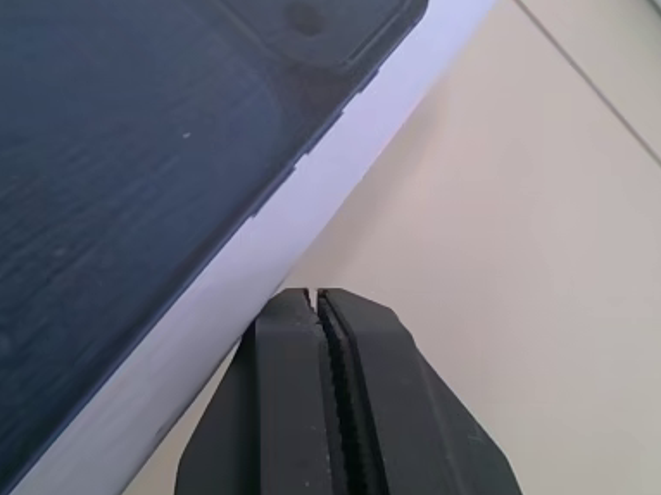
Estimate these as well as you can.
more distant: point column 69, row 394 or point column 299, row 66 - Point column 299, row 66
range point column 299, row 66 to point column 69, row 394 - 0.061 meters
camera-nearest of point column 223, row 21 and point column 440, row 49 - Point column 223, row 21
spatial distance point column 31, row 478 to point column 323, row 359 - 0.035 meters
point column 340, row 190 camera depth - 0.102 meters
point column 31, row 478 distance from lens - 0.069 meters
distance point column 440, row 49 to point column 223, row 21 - 0.042 meters
